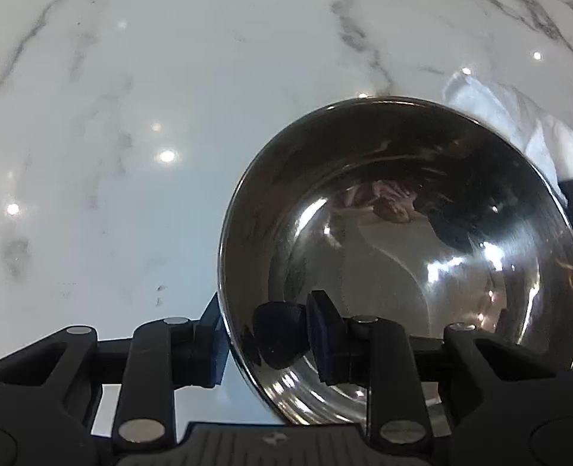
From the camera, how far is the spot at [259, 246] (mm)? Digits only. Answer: 144
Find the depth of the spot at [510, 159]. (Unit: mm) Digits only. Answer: 146
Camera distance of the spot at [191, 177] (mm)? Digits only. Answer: 212
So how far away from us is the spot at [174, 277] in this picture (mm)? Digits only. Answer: 191
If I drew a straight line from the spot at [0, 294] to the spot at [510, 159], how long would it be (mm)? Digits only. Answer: 224
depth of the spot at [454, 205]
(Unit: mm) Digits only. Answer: 165
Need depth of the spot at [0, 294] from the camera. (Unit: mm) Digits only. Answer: 175
